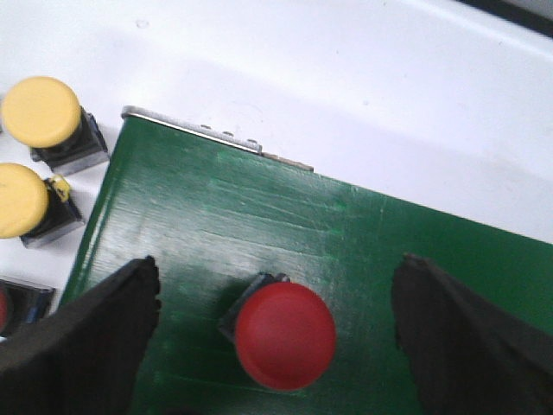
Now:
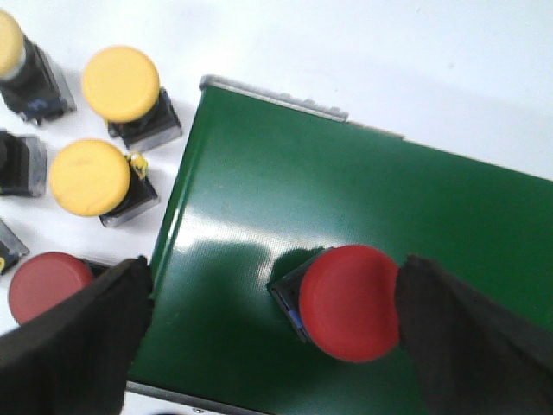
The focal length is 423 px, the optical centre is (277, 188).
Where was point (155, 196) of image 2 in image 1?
[78, 218]
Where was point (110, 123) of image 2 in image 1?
[32, 147]
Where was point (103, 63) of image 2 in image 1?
[24, 91]
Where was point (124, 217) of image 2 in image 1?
[47, 238]
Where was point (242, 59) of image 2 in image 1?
[172, 88]
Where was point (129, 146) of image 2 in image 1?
[53, 169]
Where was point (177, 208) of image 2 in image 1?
[94, 232]
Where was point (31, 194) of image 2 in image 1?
out of view
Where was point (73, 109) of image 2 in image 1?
[1, 131]
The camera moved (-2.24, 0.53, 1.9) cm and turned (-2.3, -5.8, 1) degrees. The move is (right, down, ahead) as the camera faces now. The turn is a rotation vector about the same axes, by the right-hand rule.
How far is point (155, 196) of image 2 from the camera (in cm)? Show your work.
Match in image 1: (78, 218)
Lens distortion: small
With the camera's turn undone = (78, 218) rotated by (2.3, 5.8, -1) degrees = (129, 203)
Disparity in x = 129 - 155 = -26 px
Pixels from centre = 129 - 277 = -148 px
Depth = (focal length * move right - pixels from centre * move ahead) / disparity = (423 * (-2.24) - (-148) * 1.9) / (-26) = (-947.52 - (-281.2)) / (-26) = -666.32 / (-26) = 25.6 cm
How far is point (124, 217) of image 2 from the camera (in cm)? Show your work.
Match in image 1: (47, 238)
Lens distortion: small
With the camera's turn undone = (47, 238) rotated by (2.3, 5.8, -1) degrees = (101, 222)
Disparity in x = 101 - 124 = -23 px
Pixels from centre = 101 - 277 = -176 px
Depth = (focal length * move right - pixels from centre * move ahead) / disparity = (423 * (-2.24) - (-176) * 1.9) / (-23) = (-947.52 - (-334.4)) / (-23) = -613.12 / (-23) = 26.7 cm
